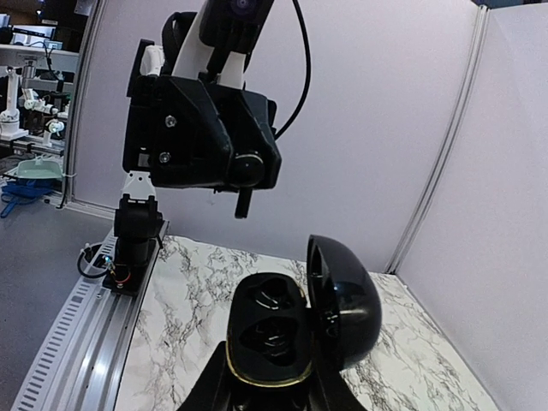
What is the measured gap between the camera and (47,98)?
2.973 ft

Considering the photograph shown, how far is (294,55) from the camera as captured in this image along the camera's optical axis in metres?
0.650

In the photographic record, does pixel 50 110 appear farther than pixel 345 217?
Yes

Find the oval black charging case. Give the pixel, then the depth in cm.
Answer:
(272,336), 7.9 cm

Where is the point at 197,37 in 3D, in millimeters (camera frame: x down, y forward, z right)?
(-108, 167, -45)

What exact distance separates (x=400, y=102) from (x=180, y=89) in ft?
2.507

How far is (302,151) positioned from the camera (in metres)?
0.747

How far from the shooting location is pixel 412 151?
2.621ft

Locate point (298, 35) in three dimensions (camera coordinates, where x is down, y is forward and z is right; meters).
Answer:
(-0.406, 0.632, 0.077)

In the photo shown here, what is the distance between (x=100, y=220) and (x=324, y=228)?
1.999 feet

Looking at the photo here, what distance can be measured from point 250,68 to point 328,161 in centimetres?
31.4

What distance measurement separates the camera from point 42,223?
21.62 inches

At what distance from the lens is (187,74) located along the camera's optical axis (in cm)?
17.8

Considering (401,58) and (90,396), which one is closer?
(90,396)

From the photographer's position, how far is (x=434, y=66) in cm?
71.1

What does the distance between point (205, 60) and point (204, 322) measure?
427 millimetres

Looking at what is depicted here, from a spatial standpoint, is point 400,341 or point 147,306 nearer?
point 147,306

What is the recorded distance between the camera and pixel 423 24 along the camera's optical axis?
0.658 metres
